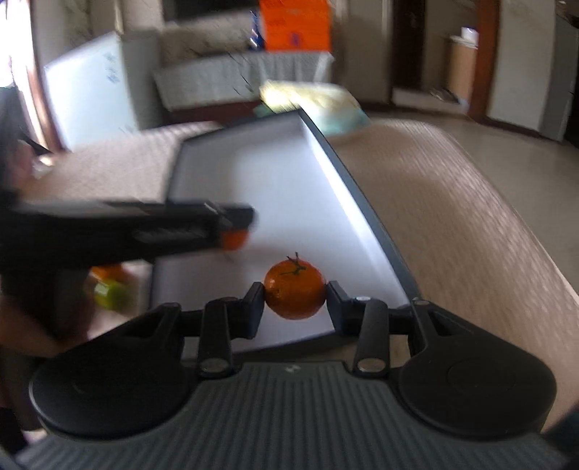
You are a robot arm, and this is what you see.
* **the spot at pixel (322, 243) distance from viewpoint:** 0.2 meters
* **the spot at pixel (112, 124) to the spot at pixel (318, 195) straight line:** 2.0 meters
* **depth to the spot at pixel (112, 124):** 1.5 meters
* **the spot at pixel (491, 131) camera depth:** 1.9 meters
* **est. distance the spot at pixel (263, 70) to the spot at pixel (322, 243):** 1.6 meters
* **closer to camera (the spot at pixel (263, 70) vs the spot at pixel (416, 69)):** The spot at pixel (263, 70)
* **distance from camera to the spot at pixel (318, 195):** 0.3 meters
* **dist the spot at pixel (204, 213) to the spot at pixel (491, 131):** 2.8 meters
